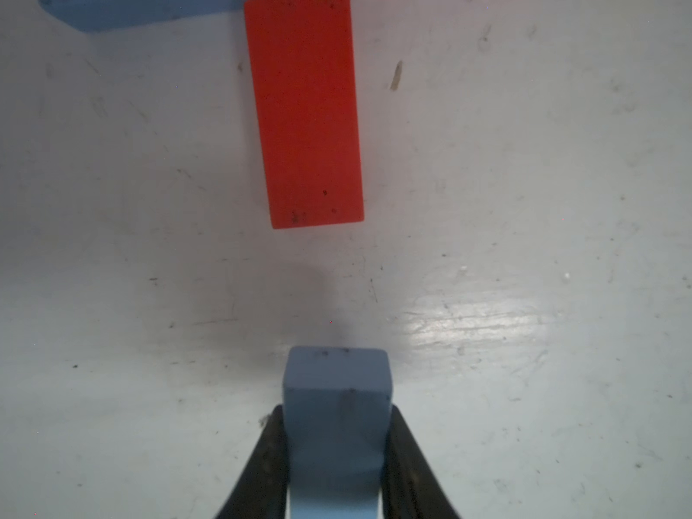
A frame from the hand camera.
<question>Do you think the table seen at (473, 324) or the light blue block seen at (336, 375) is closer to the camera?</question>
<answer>the light blue block</answer>
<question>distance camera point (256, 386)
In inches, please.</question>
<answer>4.8 in</answer>
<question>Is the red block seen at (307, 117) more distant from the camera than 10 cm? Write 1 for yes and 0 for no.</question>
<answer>0</answer>
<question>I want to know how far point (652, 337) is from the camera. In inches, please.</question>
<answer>4.6 in</answer>
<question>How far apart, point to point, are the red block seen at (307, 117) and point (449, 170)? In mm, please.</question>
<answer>50 mm</answer>
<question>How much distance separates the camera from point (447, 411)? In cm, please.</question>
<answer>12.4 cm</answer>
